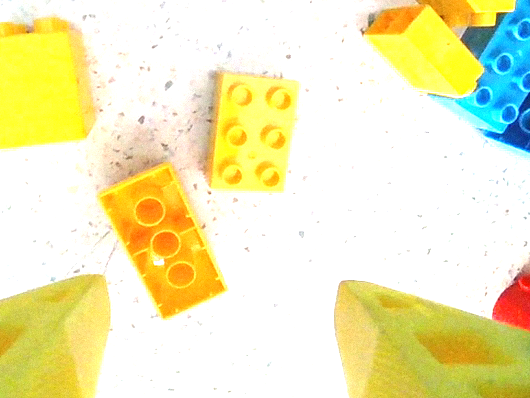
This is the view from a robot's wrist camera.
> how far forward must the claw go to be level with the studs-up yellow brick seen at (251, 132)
9.0cm
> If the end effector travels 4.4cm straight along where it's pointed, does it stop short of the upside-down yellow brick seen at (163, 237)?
yes
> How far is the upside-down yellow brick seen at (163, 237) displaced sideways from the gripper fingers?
2.4cm left
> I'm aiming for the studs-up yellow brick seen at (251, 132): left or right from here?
right
